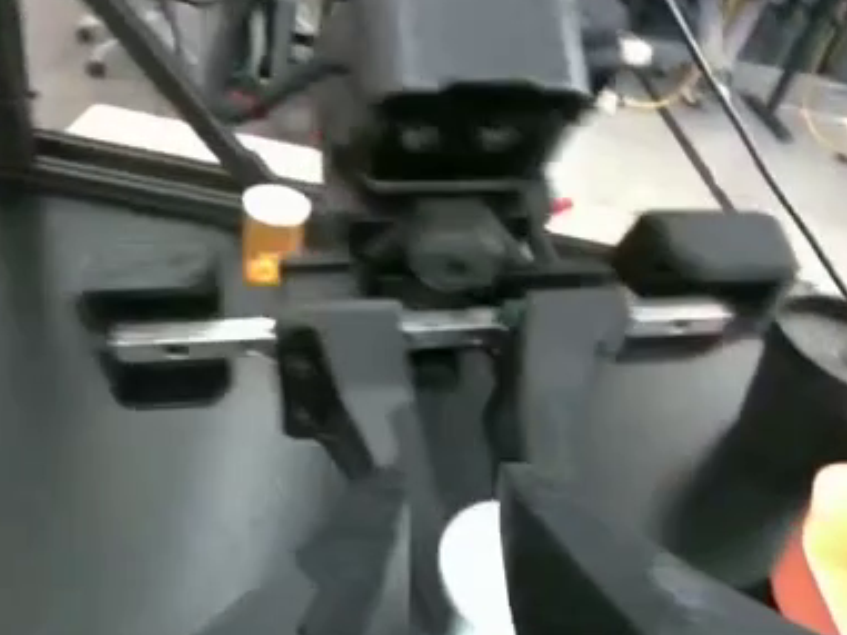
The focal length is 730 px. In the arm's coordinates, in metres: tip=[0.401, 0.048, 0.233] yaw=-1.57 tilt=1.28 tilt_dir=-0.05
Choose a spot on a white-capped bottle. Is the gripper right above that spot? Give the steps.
White-capped bottle: pixel (470, 596)
Spot straight below the gripper: below the picture
Gap right in the picture ≈ 0.011 m
Gap up in the picture ≈ 0.010 m
Picture right, in the arm's axes = (cos(yaw), sin(yaw)) = (cos(-1.57), sin(-1.57)) = (0.001, -1.000)
Picture up, in the arm's axes = (-sin(yaw), cos(yaw)) = (1.000, 0.001)
Move = gap right × picture right + gap up × picture up = 0.011 × (0.001, -1.000) + 0.010 × (1.000, 0.001) = (0.010, -0.011) m
Goal = tip + move = (0.401, 0.048) + (0.010, -0.011) = (0.411, 0.037) m
Distance to move = √(0.010² + (-0.011)²) = 0.015 m
Lined up (within 0.02 m)? 0.015 < 0.02, so yes
